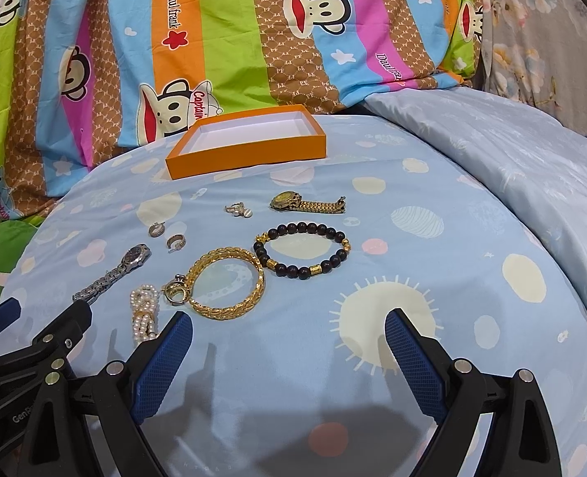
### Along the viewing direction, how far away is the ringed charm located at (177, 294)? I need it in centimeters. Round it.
17 centimeters.

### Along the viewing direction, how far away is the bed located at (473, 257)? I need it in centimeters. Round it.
17 centimeters.

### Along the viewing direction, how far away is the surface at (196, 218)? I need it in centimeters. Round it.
23 centimeters.

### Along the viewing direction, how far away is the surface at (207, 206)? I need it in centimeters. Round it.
25 centimeters.

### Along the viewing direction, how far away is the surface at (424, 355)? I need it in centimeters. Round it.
8 centimeters.

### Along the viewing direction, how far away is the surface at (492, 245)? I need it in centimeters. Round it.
18 centimeters.

